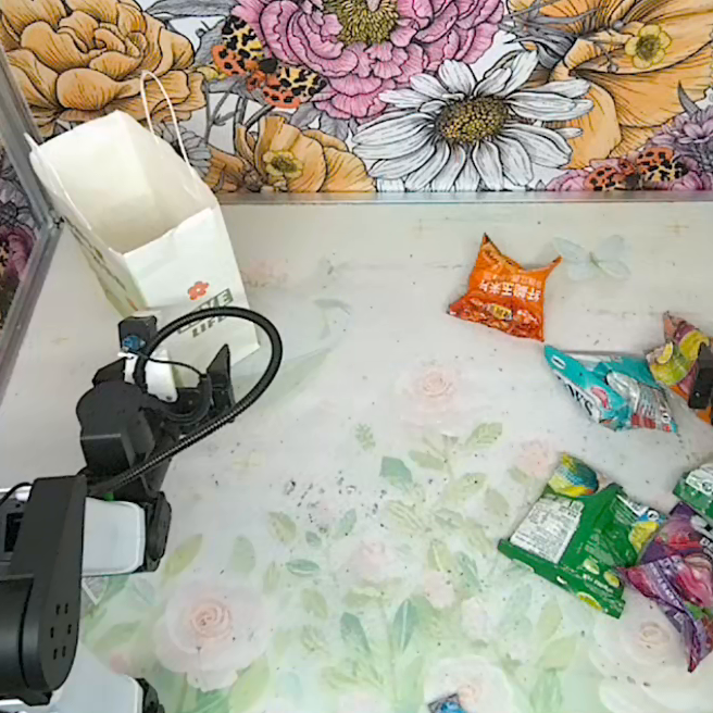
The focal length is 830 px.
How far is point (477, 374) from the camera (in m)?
1.042
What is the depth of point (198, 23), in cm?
105.0
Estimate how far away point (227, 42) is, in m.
1.072
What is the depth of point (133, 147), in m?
0.998
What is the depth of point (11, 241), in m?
1.165
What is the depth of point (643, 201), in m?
1.289
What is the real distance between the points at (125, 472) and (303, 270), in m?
0.503
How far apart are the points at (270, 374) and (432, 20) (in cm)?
53.8
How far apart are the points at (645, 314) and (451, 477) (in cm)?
35.3
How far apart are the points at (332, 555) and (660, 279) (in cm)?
57.5
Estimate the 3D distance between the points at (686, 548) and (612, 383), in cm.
19.7
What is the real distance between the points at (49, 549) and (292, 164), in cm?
81.7
